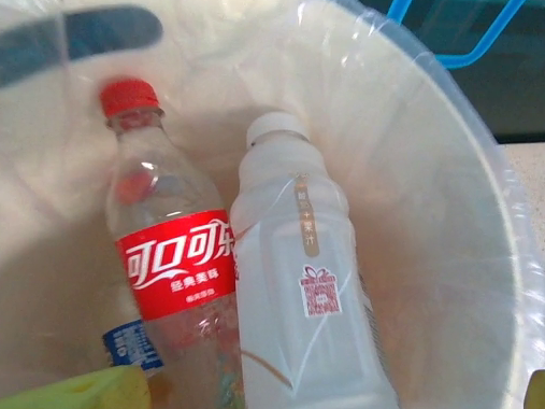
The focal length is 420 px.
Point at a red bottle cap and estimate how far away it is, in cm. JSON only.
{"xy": [126, 95], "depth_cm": 22.9}
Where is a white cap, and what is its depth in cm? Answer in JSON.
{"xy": [273, 122], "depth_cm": 25.8}
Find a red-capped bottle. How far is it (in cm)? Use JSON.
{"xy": [169, 224], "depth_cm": 21.0}
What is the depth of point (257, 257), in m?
0.20
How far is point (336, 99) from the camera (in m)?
0.23
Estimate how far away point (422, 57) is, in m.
0.20
